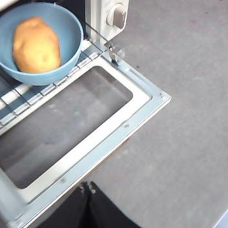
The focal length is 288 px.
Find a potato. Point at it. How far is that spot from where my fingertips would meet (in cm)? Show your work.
Where the fingertips would meet: pixel (89, 202), depth ≈ 12.3 cm
Potato: pixel (35, 44), depth ≈ 39.4 cm
Ahead = object depth - fingertip depth = 39.4 - 12.3 = 27.1 cm
Right of the fingertips ≈ -7.2 cm
Down from the fingertips ≈ -15.0 cm
Straight-line distance = sqrt(ahead^2 + right^2 + down^2) = sqrt(27.1^2 + (-7.2)^2 + (-15.0)^2) = 31.8 cm
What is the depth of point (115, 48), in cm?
54.1
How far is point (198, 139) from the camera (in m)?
0.454
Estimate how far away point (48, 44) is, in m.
0.401
